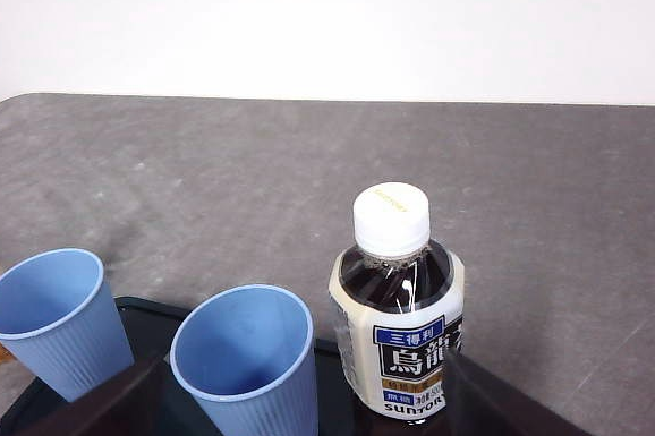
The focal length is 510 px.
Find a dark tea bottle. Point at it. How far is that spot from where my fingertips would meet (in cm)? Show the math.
Where the fingertips would meet: at (305, 369), depth ≈ 12.3 cm
Dark tea bottle: at (400, 339), depth ≈ 21.4 cm
Forward = object depth − fingertip depth = 21.4 − 12.3 = 9.1 cm
Right of the fingertips ≈ 4.0 cm
Down from the fingertips ≈ 0.9 cm
Total distance = √(forward² + right² + down²) = √(9.1² + 4.0² + 0.9²) = 10.0 cm
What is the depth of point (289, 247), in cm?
51.1
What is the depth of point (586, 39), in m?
0.57
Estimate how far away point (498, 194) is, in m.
0.52
